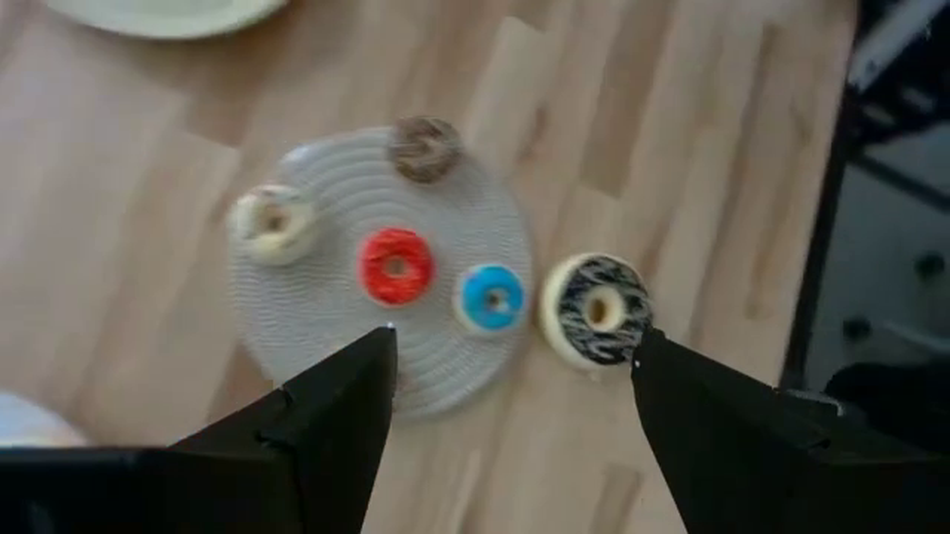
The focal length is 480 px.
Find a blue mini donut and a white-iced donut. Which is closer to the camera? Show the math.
Blue mini donut: pixel (490, 289), depth ~ 32.8 cm
White-iced donut: pixel (272, 217), depth ~ 29.6 cm
Depths: 29.6 < 32.8
Closer to the camera: white-iced donut
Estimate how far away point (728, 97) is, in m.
0.426
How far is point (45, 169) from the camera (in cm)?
28.4
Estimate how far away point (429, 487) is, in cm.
33.5
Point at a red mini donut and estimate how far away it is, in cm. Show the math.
Location: (397, 267)
Edges: (396, 229), (396, 304)
Span in the image = 304 - 229 = 75 px
Physical span ~ 4.9 cm
Distance from the camera = focal length * physical span / span in the image = 480 * 4.9 / 75 = 31.4 cm
